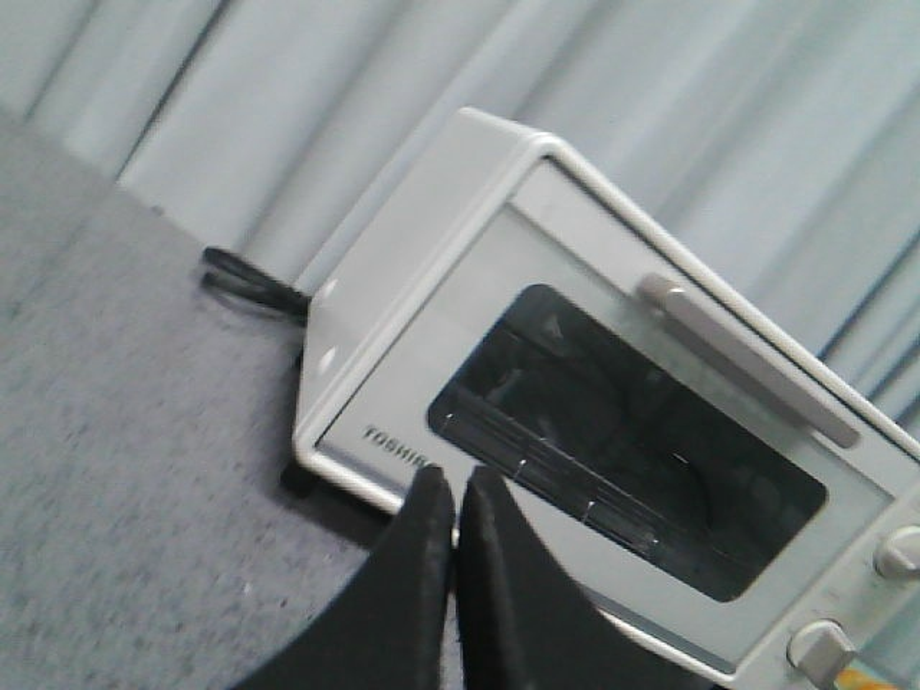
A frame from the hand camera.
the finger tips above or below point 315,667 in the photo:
Above
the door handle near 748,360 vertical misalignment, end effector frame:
Down 0.073m
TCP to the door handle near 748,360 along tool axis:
0.225m
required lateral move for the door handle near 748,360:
Right
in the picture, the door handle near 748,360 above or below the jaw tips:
Above
